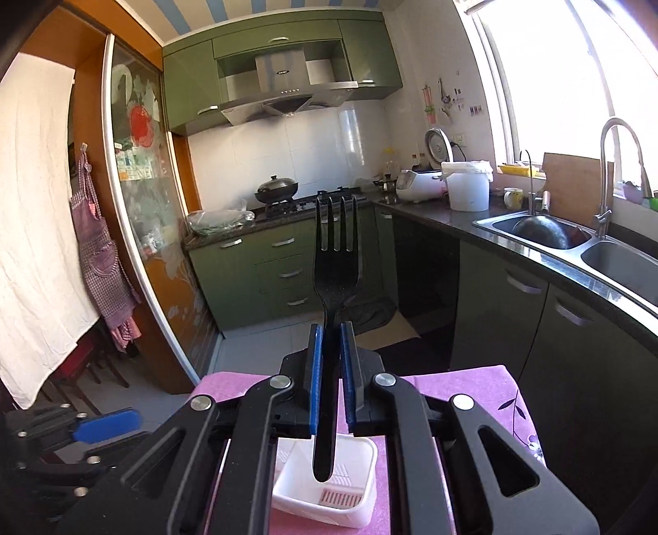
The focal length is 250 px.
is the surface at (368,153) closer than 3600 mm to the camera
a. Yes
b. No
a
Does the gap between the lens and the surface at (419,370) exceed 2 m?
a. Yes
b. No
b
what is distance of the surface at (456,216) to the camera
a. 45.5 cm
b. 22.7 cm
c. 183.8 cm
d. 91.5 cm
d
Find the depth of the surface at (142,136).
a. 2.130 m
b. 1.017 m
b
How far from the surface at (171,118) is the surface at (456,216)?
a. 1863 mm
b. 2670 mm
a
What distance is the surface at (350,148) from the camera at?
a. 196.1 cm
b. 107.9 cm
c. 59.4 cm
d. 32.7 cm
a
